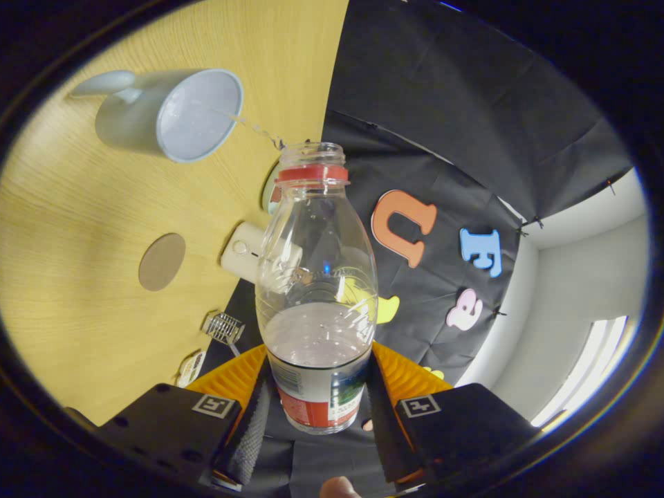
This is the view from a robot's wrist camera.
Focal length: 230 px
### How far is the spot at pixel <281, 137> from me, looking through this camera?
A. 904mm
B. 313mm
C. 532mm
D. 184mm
C. 532mm

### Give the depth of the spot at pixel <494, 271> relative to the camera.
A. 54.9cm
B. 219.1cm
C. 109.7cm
C. 109.7cm

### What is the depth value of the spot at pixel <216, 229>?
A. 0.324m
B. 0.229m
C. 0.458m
C. 0.458m

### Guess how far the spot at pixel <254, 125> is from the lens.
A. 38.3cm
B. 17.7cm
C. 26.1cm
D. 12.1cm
A. 38.3cm

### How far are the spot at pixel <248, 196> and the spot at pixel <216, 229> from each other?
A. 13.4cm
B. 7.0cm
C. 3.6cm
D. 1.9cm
A. 13.4cm

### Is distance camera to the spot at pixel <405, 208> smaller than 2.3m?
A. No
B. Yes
B. Yes

